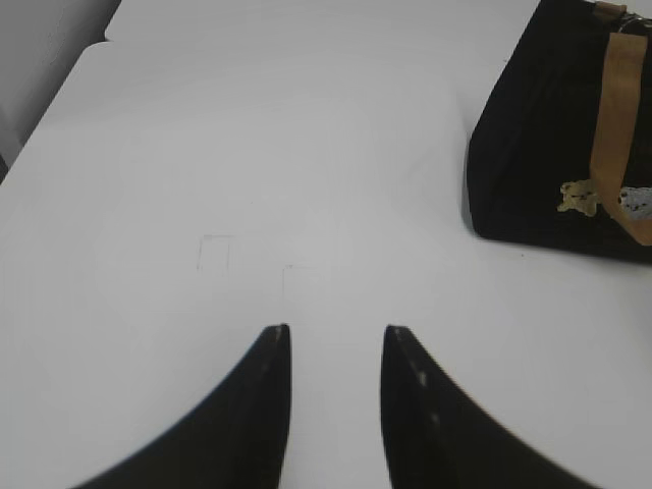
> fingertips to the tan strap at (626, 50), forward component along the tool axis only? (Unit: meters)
0.223 meters
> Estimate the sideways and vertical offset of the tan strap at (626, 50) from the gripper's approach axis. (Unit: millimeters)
Right 176 millimeters, up 67 millimeters
